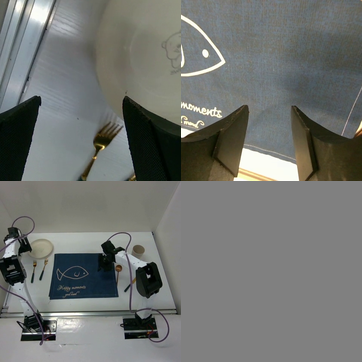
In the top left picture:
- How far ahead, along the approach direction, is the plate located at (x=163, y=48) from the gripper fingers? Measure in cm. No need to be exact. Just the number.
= 6
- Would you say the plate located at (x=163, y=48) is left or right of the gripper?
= right
